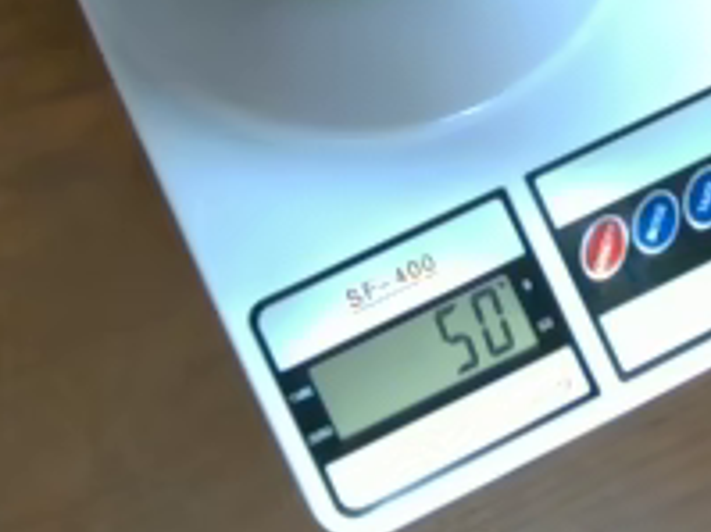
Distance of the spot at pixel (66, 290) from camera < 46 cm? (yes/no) Yes.
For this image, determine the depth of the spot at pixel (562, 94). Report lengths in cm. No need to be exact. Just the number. 28
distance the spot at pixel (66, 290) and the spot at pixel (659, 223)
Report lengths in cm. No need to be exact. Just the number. 15
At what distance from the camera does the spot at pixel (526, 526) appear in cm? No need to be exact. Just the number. 29
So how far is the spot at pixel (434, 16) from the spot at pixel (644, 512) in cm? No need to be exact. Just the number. 13
